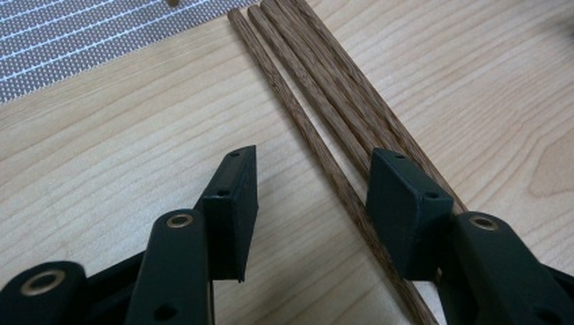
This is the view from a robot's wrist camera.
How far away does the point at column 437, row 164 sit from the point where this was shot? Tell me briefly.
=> 11.8 cm, roughly.
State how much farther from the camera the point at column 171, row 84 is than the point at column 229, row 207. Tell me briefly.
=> My estimate is 6.0 cm.
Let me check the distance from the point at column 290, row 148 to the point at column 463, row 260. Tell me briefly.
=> Close to 7.3 cm.
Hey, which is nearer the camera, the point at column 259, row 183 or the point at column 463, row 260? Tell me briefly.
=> Closer: the point at column 463, row 260
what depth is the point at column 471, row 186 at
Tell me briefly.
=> Close to 11.5 cm.
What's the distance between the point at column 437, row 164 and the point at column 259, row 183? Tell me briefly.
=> About 7.2 cm.
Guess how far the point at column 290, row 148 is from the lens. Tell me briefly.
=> The depth is 11.9 cm.
